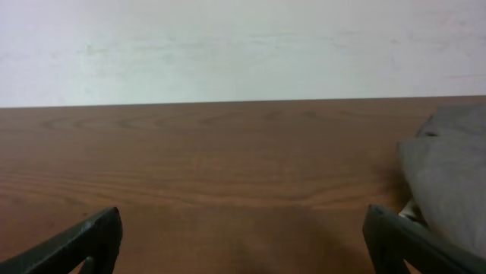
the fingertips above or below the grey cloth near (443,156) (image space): Below.
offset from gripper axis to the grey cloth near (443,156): 19 cm right and 4 cm down.
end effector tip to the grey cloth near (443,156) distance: 23 cm.
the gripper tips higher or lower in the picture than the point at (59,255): Higher.
